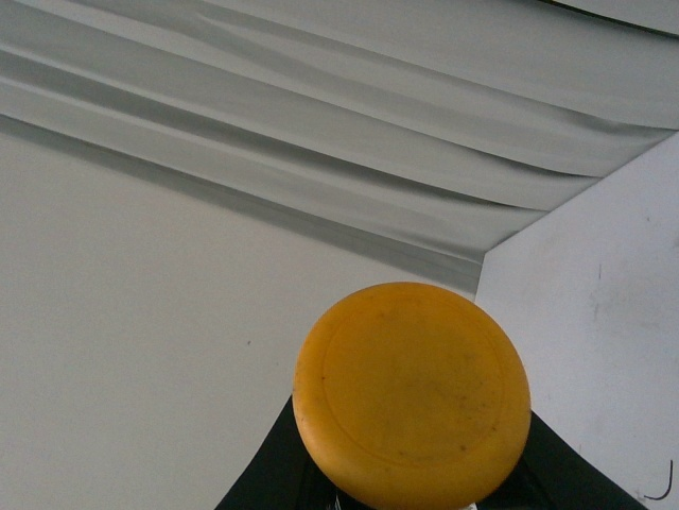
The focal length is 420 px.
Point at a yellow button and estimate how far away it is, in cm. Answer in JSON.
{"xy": [411, 398], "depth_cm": 6.4}
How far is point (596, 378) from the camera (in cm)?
45.4
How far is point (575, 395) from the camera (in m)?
0.48
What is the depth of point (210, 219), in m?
0.83
